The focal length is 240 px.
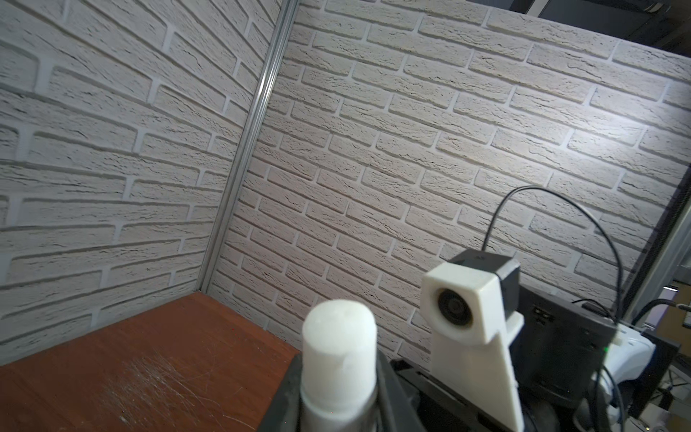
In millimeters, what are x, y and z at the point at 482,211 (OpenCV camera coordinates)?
(351, -31, 597)

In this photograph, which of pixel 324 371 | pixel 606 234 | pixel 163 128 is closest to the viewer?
pixel 324 371

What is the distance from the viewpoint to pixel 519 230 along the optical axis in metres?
0.583

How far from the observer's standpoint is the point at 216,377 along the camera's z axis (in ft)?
1.667

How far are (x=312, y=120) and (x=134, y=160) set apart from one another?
420mm

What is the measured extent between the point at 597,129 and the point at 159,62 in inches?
35.96

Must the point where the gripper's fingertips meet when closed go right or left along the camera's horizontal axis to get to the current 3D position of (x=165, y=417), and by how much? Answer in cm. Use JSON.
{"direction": "left", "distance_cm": 28.9}

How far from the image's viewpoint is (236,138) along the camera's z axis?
708 mm

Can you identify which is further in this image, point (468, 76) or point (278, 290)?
point (278, 290)

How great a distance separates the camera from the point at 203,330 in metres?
0.613

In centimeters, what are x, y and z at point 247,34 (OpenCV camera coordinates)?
(-22.8, -44.2, 60.3)

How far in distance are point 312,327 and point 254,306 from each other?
2.549 ft

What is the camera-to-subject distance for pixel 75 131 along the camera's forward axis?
38.6 centimetres

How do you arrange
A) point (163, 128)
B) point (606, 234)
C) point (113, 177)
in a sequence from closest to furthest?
point (113, 177) < point (163, 128) < point (606, 234)

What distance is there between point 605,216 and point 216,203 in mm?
990

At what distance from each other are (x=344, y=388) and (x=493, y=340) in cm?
9.0

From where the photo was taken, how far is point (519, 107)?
56.4 cm

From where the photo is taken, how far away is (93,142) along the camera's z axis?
16.23 inches

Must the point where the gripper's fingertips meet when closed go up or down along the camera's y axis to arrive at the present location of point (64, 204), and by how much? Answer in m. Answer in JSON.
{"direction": "up", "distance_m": 0.084}

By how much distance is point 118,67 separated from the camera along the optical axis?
40.4 centimetres

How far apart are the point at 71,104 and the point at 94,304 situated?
374 mm

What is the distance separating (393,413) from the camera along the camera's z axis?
0.215ft

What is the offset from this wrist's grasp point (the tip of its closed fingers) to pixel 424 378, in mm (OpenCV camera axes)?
(56, 42, 63)

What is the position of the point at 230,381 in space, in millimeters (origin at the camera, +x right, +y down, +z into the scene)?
(-230, 308, 514)

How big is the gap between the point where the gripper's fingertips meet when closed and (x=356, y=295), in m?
0.612

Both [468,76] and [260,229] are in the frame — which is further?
[260,229]
